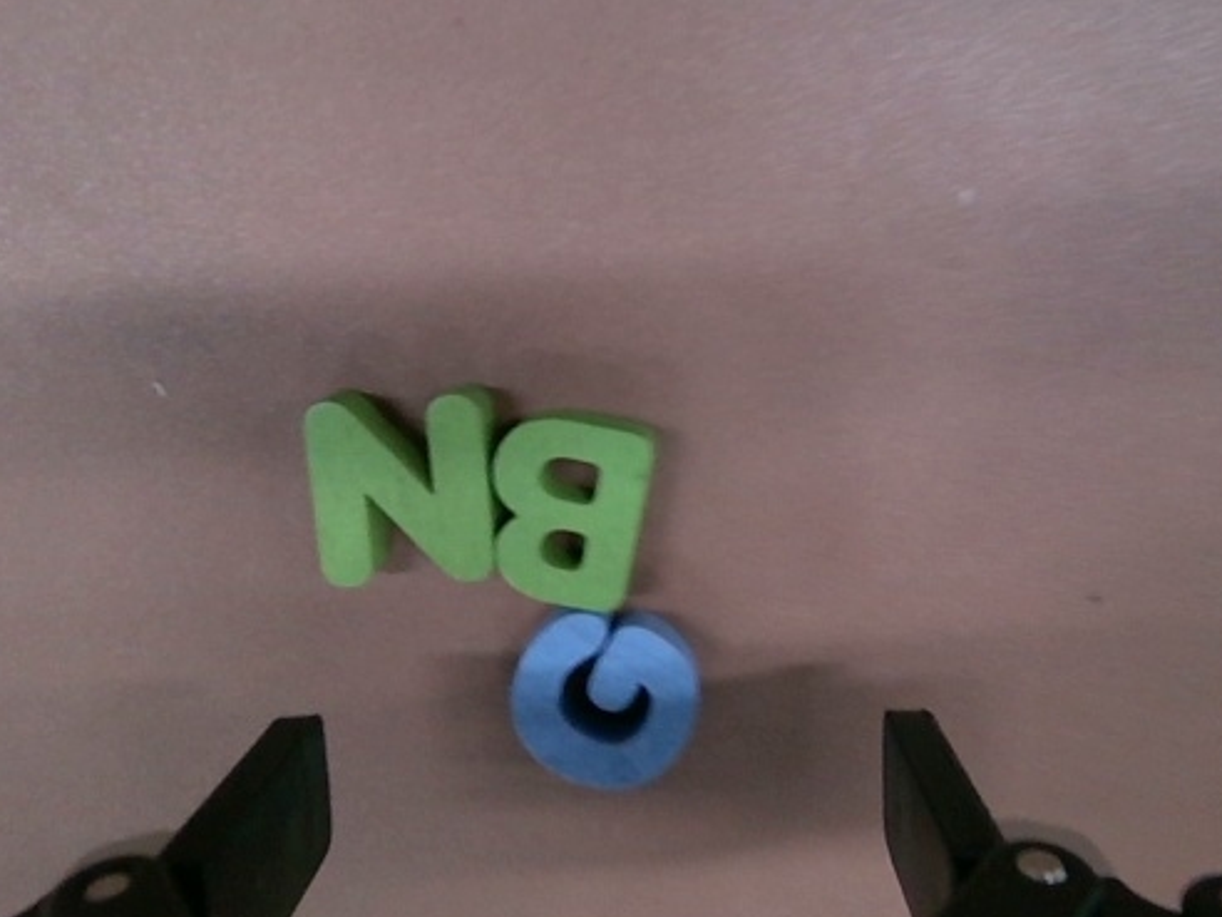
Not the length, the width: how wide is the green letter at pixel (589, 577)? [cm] 2.3 cm
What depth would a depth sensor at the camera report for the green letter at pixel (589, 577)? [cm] 15.8 cm
